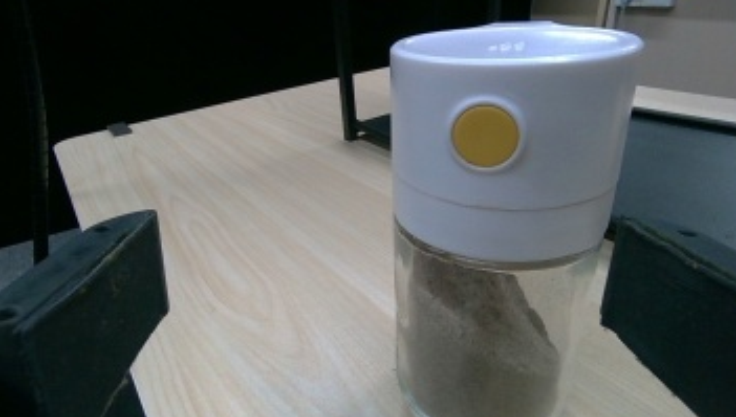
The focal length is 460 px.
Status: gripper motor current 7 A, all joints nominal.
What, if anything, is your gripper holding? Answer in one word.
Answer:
Nothing
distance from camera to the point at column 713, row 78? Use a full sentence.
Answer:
The point at column 713, row 78 is at a depth of 1430 millimetres.
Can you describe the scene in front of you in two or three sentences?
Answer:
A clear container with a white top and a round yellow button stands on a light wood-grain table, partly filled with a greyish-brown powder. Two dark gripper fingers are visible at the left and right. The background is mostly black, with a dark frame standing on the table.
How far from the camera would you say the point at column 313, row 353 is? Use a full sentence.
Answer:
The camera is separated from the point at column 313, row 353 by 207 millimetres.
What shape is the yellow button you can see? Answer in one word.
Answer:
Round
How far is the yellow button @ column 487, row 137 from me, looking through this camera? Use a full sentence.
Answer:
In this image, the depth of the yellow button @ column 487, row 137 is roughly 109 millimetres.
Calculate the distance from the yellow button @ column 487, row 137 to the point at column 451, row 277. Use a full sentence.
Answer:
The point at column 451, row 277 lies at a distance from the yellow button @ column 487, row 137 of about 44 millimetres.
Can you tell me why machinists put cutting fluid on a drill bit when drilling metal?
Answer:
It cools and lubricates the bit so that it cuts more cleanly and lasts longer.
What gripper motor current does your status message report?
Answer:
7 A
